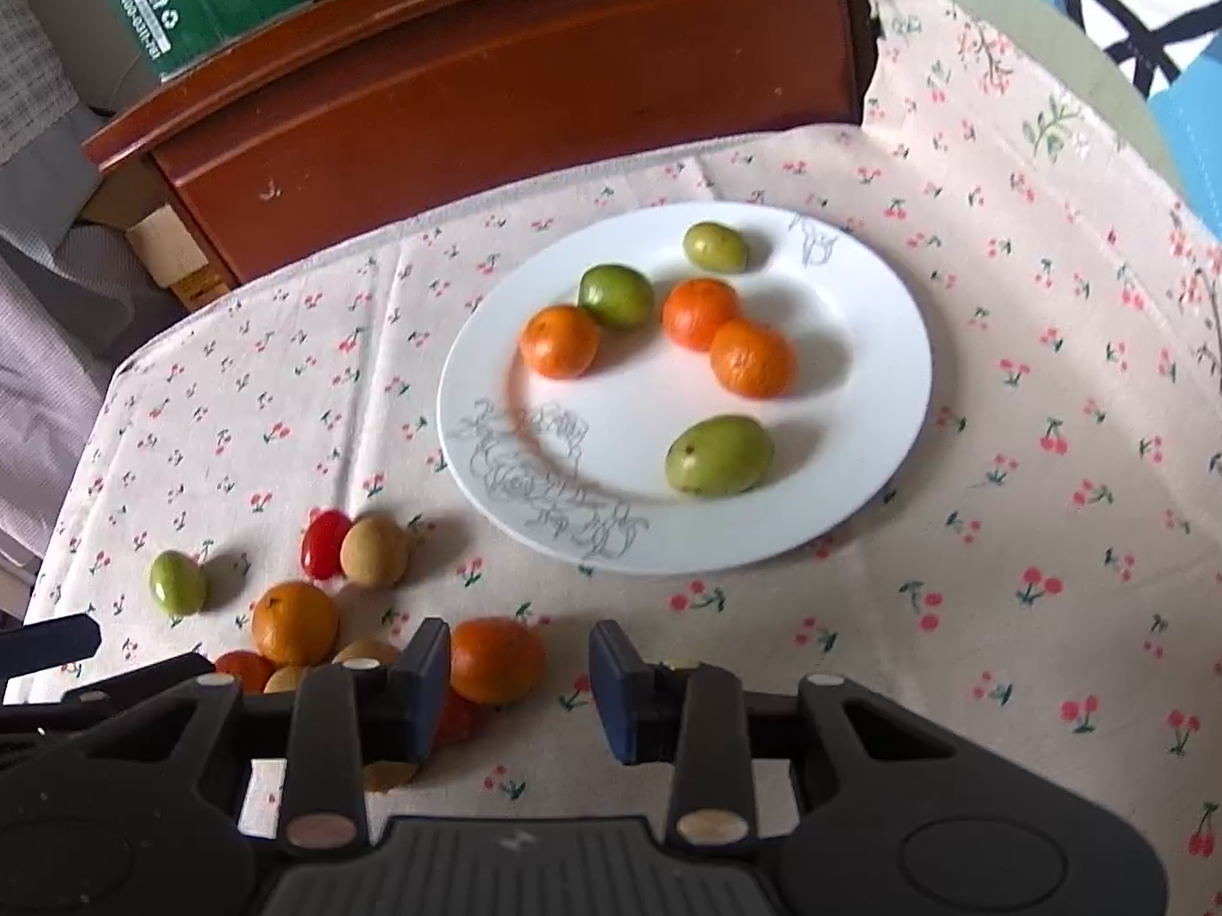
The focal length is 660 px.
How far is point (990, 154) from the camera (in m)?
0.228
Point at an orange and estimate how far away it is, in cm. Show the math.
Position in the image: (495, 660)
Edge pixels: (498, 617), (498, 707)
Span in the image = 707 - 617 = 90 px
Actual span ≈ 2.8 cm
Depth = focal length · actual span / span in the image = 660 · 2.8 / 90 = 20.5 cm
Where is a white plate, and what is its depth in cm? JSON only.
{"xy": [865, 493], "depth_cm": 19.5}
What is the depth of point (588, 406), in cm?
26.9
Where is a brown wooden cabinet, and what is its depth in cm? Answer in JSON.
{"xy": [508, 84], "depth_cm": 32.9}
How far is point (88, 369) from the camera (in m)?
0.525
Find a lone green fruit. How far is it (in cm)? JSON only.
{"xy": [176, 583], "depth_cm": 26.8}
